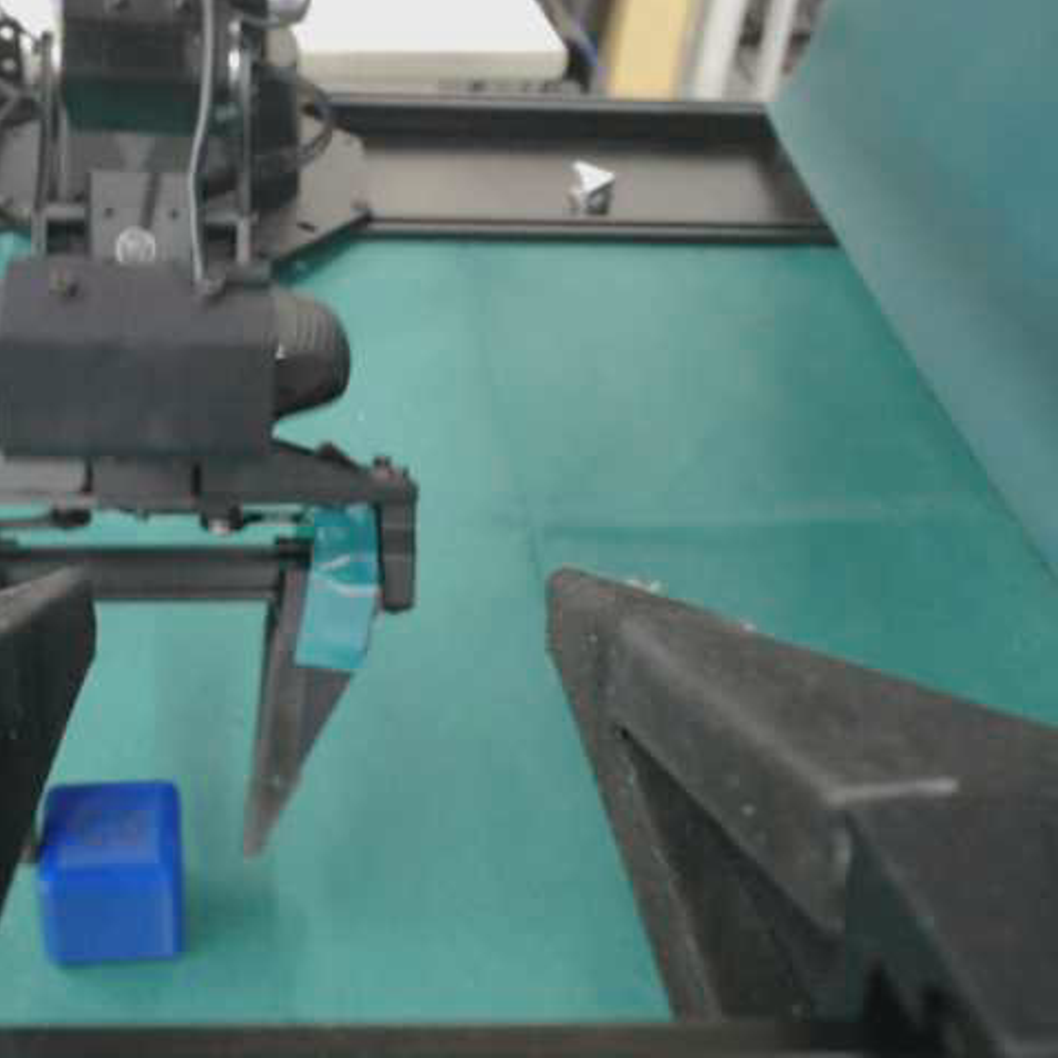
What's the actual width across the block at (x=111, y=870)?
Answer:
approx. 3.7 centimetres
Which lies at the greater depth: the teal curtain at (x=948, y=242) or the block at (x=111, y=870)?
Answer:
the teal curtain
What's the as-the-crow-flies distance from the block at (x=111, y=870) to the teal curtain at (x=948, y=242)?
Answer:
approx. 47.1 centimetres
